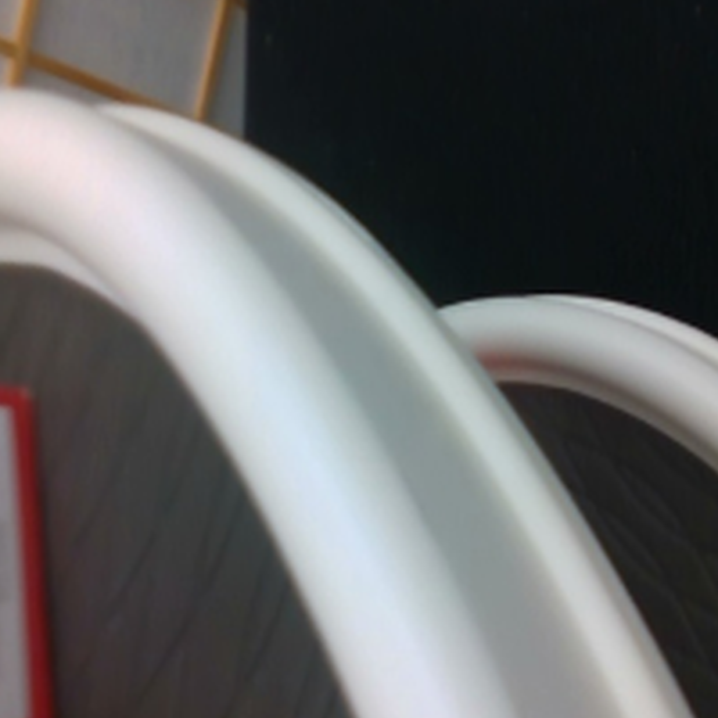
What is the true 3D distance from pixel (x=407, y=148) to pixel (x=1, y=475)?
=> They're about 21.6 cm apart.
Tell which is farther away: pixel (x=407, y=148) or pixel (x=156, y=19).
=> The farther one is pixel (x=156, y=19).
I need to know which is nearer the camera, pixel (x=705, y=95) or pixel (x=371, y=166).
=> Pixel (x=705, y=95) is the nearer one.
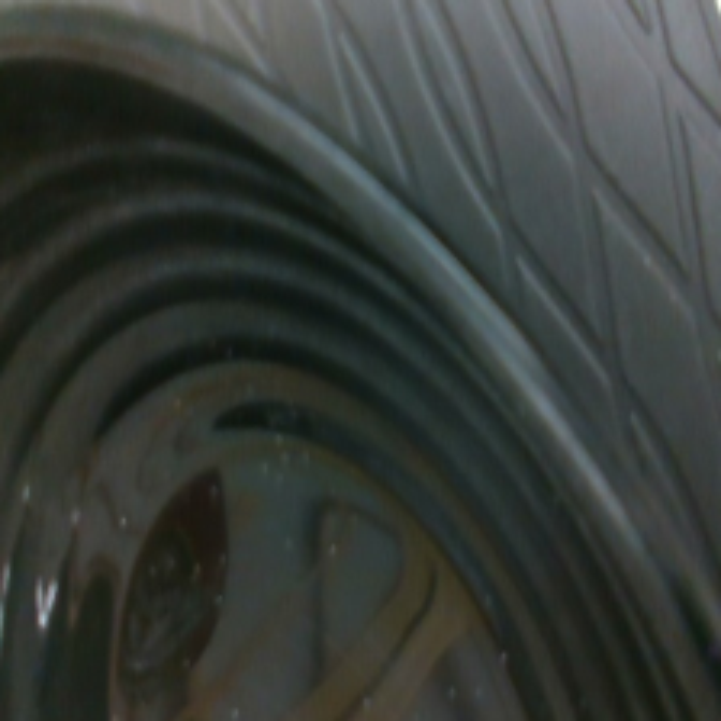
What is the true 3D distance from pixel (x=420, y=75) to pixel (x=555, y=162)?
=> They're about 1.8 cm apart.
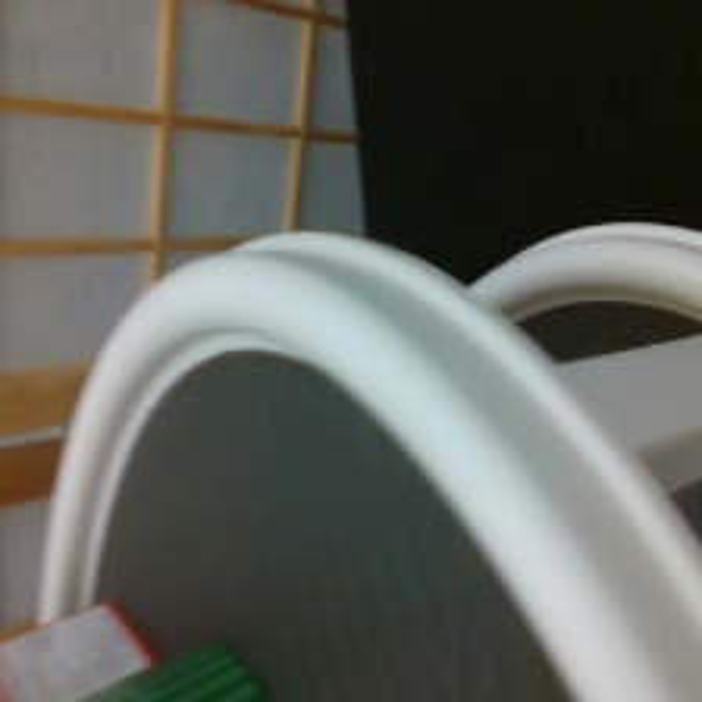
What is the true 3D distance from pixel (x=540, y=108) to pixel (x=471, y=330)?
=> They're about 20.8 cm apart.
